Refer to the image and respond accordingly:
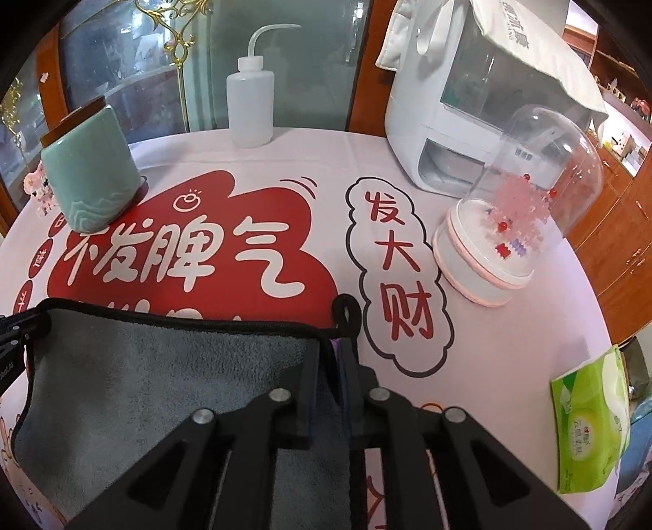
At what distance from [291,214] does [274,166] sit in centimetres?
9.0

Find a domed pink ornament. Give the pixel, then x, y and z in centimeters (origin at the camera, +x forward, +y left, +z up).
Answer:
(509, 211), at (15.4, -14.6, 5.5)

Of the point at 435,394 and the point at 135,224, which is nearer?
the point at 435,394

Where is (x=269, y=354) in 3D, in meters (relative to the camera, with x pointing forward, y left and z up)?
(0.144, 0.035, -0.045)

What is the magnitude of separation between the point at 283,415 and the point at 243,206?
208 mm

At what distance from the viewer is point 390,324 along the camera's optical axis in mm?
177

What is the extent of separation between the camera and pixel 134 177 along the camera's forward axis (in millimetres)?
206

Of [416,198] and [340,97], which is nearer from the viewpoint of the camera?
[416,198]

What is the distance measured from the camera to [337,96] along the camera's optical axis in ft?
1.12

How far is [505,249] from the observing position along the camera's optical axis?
0.17 m

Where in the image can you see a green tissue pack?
(591, 420)

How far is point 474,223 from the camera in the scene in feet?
0.58

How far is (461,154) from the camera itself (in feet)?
0.68

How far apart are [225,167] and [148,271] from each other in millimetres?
159

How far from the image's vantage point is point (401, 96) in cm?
23.2

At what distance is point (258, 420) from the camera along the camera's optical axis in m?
0.06

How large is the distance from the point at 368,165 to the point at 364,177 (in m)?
0.04

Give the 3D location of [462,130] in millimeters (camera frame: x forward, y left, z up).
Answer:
(185, -132, 146)

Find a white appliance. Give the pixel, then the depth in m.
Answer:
(448, 101), 0.171 m

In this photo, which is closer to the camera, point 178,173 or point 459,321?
point 459,321

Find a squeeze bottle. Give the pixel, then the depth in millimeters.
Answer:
[249,105], 246 millimeters
